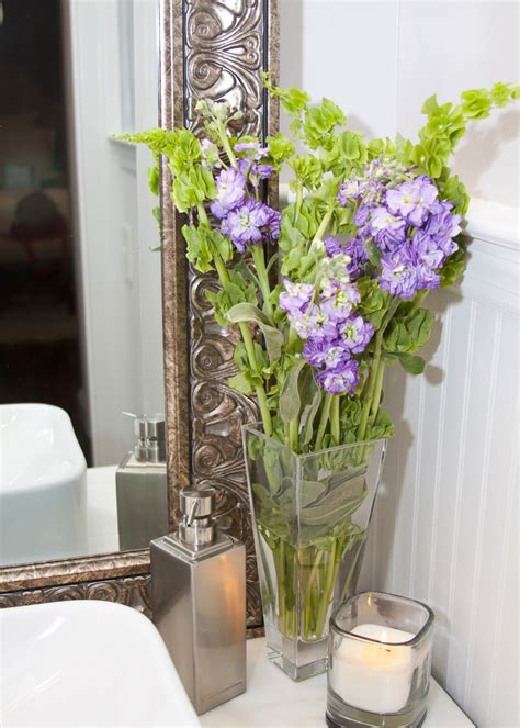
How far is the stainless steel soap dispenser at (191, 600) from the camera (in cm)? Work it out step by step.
Edges: (200, 488), (199, 714)
Physical size ≈ 22.3 cm
Apparent size = √((200 − 199)² + (714 − 488)²) = 226 px
Focal length ≈ 870 px
Depth = focal length × physical size ÷ apparent size = 870 × 22.3 ÷ 226 = 85.8 cm
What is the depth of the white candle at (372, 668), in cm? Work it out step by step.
Edges: (372, 623), (372, 712)
Physical size ≈ 8.3 cm
Apparent size = 712 − 623 = 89 px
Depth = focal length × physical size ÷ apparent size = 870 × 8.3 ÷ 89 = 81.1 cm
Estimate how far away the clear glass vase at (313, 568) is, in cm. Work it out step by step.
Edges: (323, 450), (298, 681)
Physical size ≈ 23.6 cm
Apparent size = √((323 − 298)² + (681 − 450)²) = 232 px
Depth = focal length × physical size ÷ apparent size = 870 × 23.6 ÷ 232 = 88.5 cm
